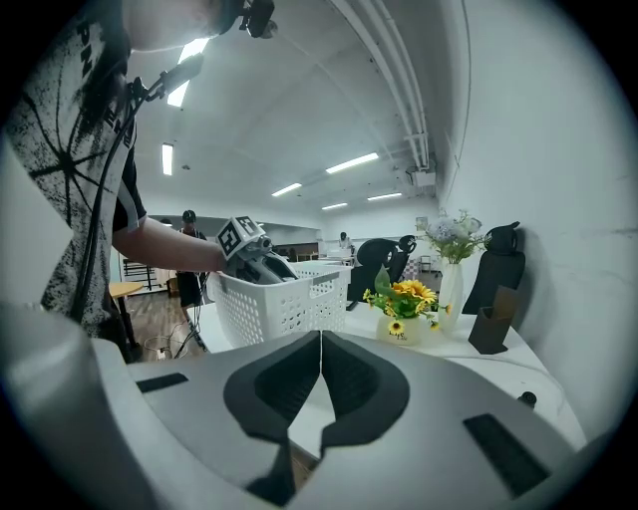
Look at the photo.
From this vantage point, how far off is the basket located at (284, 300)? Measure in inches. about 8.3 in
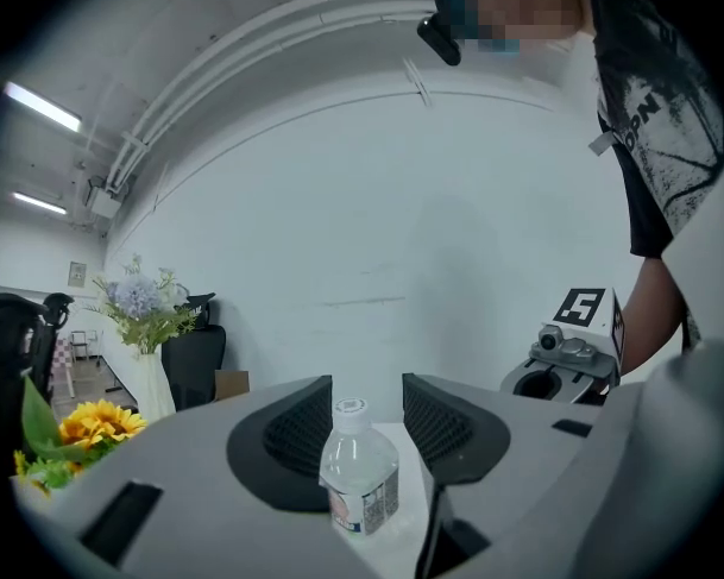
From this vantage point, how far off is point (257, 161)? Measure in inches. about 32.0 in
